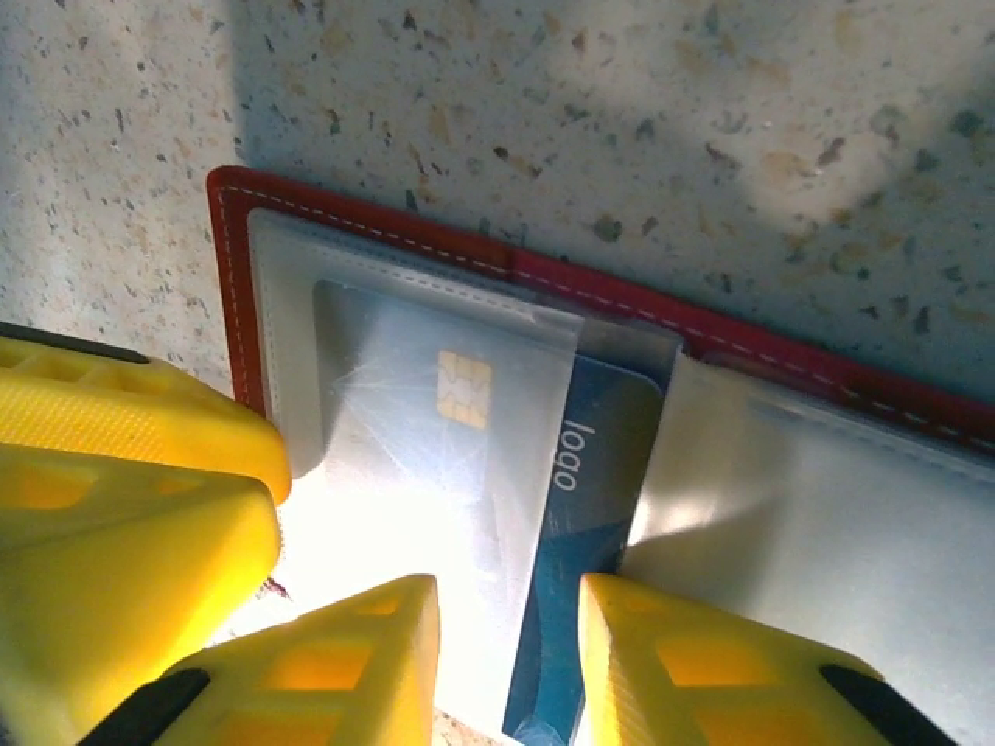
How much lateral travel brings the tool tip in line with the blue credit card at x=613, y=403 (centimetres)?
right 1.3
